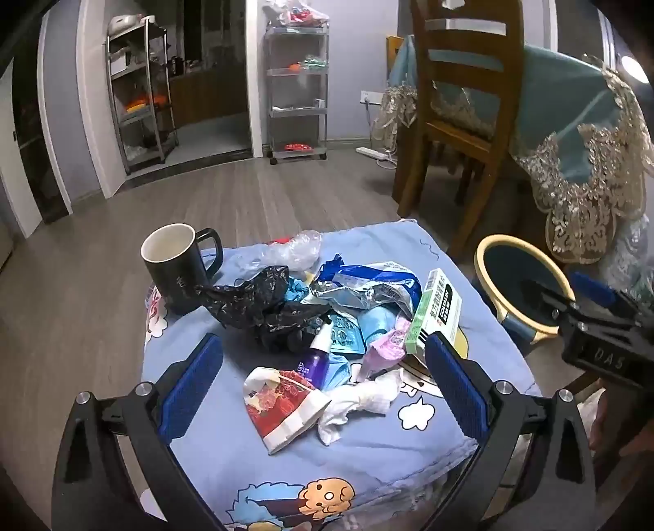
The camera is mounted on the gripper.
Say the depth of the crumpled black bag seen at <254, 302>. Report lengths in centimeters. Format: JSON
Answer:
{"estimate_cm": 27.8}
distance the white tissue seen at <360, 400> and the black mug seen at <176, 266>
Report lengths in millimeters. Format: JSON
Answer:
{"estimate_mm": 261}
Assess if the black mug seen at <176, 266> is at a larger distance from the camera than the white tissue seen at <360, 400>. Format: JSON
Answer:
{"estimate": true}
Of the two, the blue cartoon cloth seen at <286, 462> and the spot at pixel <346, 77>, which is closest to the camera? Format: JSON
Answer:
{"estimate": "blue cartoon cloth seen at <286, 462>"}
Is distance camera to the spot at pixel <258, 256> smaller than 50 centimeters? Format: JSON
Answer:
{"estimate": true}
